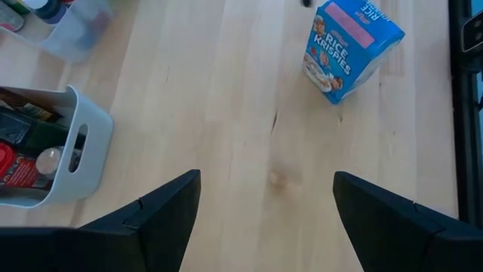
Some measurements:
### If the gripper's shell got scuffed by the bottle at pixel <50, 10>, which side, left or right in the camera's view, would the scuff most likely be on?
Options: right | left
left

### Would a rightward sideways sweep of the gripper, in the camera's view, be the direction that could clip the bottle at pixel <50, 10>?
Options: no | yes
no

